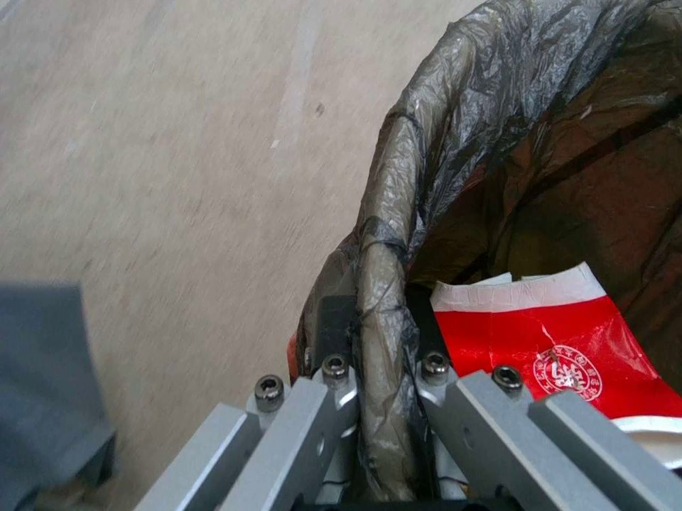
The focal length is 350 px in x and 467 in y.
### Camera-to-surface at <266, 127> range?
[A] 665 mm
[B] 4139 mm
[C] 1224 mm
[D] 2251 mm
A

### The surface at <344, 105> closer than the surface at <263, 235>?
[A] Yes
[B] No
B

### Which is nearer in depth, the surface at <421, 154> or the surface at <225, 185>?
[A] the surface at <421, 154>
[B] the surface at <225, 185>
A

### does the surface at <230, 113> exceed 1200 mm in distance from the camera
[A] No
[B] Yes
A

